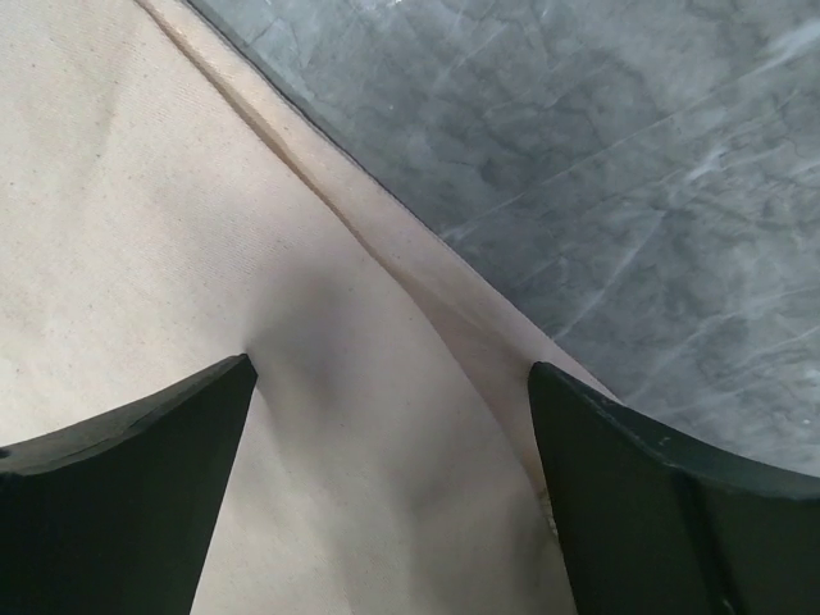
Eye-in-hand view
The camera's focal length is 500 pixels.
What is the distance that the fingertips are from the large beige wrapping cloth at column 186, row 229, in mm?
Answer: About 71 millimeters.
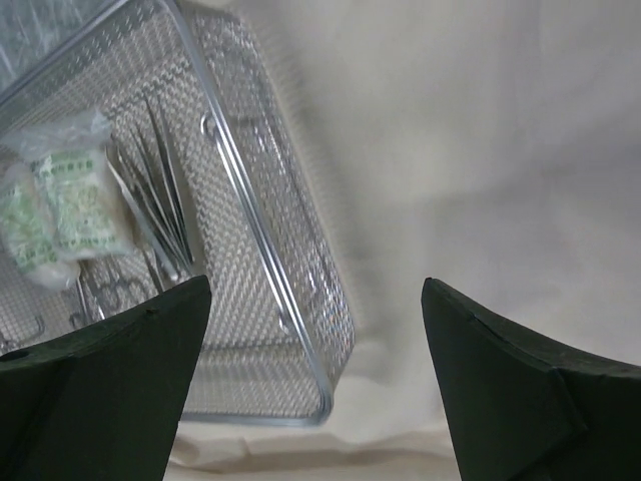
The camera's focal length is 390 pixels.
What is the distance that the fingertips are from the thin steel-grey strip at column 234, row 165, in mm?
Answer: About 81 millimeters.
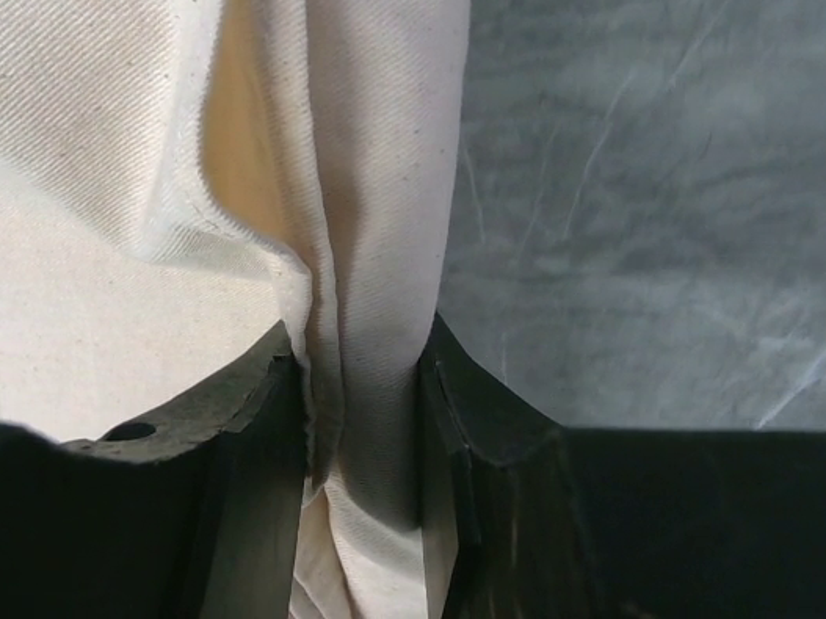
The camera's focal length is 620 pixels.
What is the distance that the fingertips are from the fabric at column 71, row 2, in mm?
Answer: About 98 millimeters.
